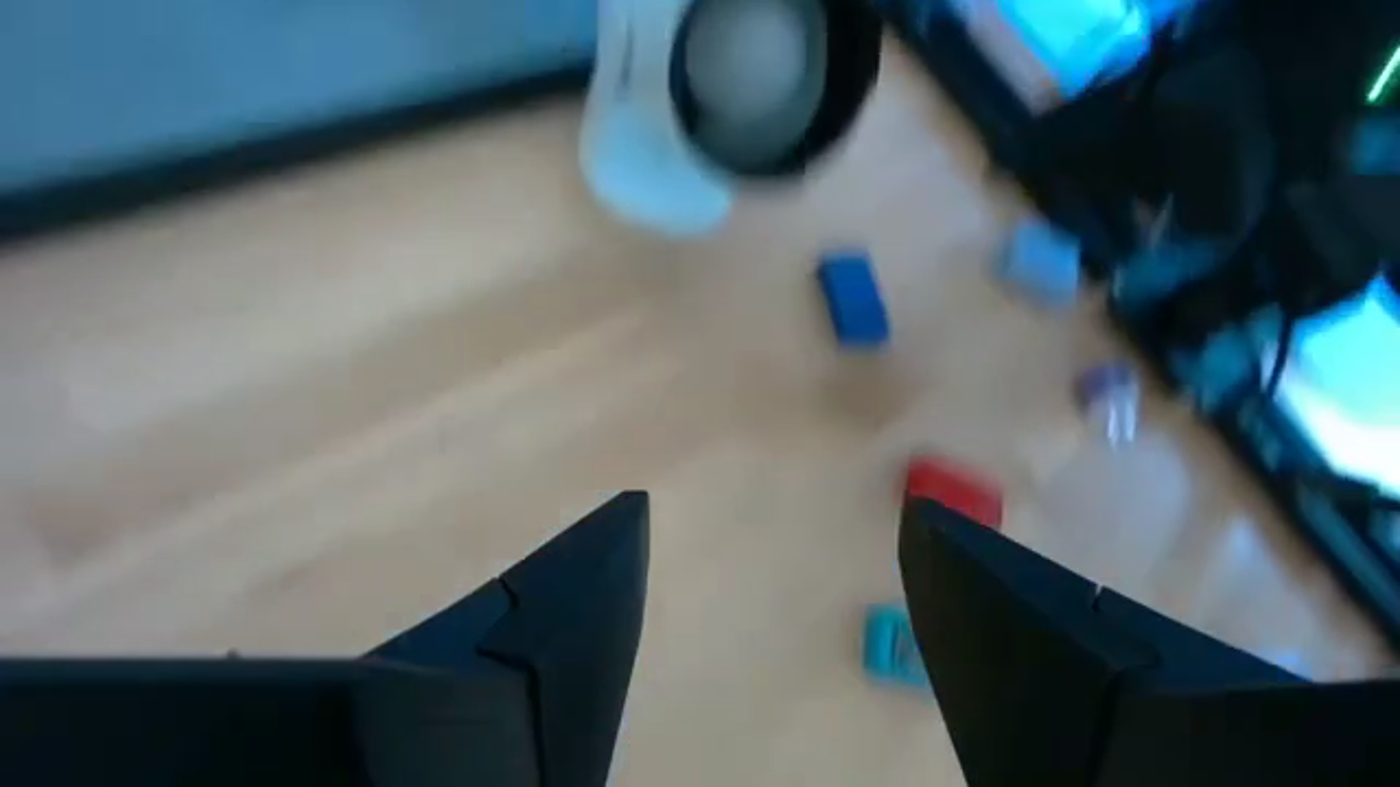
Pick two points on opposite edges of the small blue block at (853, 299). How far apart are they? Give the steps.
Real span ≈ 6.6 cm
Edges: (840, 254), (867, 346)
Span in pixels = √((867 − 840)² + (346 − 254)²) = 96 px
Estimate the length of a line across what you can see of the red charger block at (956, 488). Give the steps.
Real span ≈ 6.4 cm
Edges: (908, 470), (1000, 506)
Span in pixels = √((1000 − 908)² + (506 − 470)²) = 99 px
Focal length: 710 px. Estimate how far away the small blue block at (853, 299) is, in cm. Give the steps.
Distance = focal length × real span ÷ span in pixels = 710 × 6.6 ÷ 96 = 48.8 cm
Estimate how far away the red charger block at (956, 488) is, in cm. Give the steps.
Distance = focal length × real span ÷ span in pixels = 710 × 6.4 ÷ 99 = 45.9 cm
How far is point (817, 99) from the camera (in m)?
0.359
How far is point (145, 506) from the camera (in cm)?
29.4
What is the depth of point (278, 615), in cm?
29.6
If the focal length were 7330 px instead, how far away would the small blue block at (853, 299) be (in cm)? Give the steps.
Distance = focal length × real span ÷ span in pixels = 7330 × 6.6 ÷ 96 = 503.9 cm
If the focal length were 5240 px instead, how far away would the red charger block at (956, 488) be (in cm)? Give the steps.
Distance = focal length × real span ÷ span in pixels = 5240 × 6.4 ÷ 99 = 338.7 cm
